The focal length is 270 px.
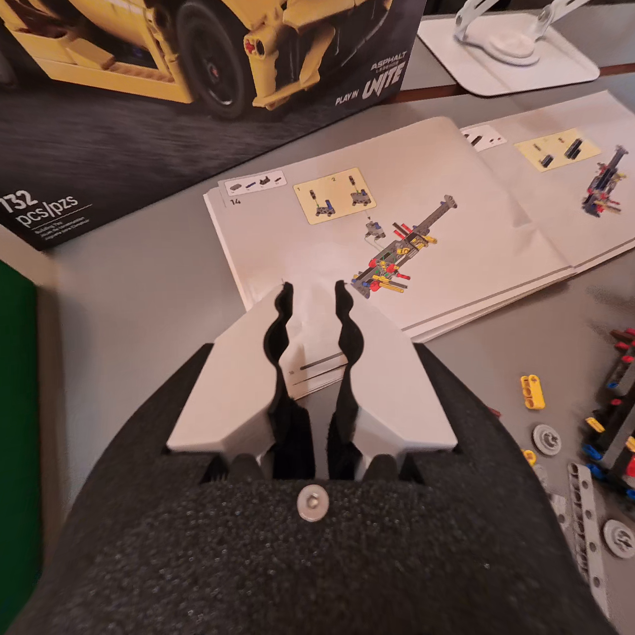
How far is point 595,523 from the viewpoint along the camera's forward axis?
0.522ft

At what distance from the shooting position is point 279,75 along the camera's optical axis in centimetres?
20.7

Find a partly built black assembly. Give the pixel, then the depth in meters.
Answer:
[615,412], 0.179 meters

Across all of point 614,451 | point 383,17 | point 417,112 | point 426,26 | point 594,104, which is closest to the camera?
point 614,451

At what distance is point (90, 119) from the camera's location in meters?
0.16

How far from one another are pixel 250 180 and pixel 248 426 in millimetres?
235

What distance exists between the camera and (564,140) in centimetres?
30.1

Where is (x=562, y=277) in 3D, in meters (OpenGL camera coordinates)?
(0.198, 0.032, -0.216)

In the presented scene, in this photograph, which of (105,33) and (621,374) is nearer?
(105,33)

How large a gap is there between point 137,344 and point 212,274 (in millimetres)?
70

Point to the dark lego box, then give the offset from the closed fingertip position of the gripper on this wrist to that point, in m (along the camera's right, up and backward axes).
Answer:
(172,103), offset (-0.097, 0.128, -0.025)

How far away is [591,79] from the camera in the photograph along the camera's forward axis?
358mm

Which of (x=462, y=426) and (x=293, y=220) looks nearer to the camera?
(x=462, y=426)

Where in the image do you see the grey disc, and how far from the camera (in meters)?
(546, 440), 0.178 meters

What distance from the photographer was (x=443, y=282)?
214 mm

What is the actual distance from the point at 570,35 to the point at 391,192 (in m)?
0.47

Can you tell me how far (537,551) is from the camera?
1.85 inches

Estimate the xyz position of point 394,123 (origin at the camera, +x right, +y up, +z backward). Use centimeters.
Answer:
(8.4, 21.2, -29.1)

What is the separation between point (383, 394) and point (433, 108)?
368mm

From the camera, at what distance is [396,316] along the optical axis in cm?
20.1

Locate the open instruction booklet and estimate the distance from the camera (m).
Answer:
[395,213], 0.238 m
